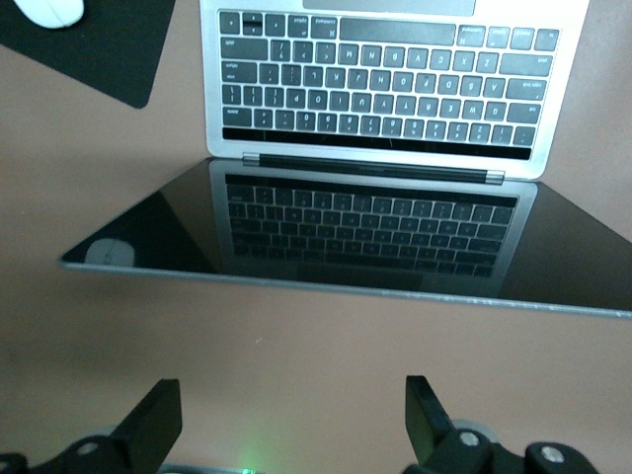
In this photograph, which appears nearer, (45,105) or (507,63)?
(507,63)

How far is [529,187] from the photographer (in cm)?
32.7

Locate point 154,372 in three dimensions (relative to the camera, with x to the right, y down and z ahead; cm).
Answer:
(-19.7, 15.7, 45.5)

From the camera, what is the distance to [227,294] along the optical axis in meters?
0.410

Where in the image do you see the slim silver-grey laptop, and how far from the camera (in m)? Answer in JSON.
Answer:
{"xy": [395, 89], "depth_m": 0.320}

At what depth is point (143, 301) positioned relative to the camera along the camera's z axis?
0.421 metres

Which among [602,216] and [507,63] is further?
[602,216]

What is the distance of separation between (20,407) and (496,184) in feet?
2.043

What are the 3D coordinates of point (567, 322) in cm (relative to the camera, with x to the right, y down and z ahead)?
(25.6, 8.4, 39.1)

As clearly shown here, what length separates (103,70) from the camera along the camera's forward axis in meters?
0.339

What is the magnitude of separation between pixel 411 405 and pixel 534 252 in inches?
5.17

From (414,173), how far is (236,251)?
0.199 m

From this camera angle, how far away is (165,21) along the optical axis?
1.053 ft

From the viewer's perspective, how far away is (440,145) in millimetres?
334

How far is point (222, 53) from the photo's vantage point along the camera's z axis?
32.0 cm

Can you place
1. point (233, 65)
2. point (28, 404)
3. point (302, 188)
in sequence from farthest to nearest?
point (28, 404) → point (233, 65) → point (302, 188)

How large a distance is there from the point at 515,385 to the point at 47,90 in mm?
560

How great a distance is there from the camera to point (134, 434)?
11.5 centimetres
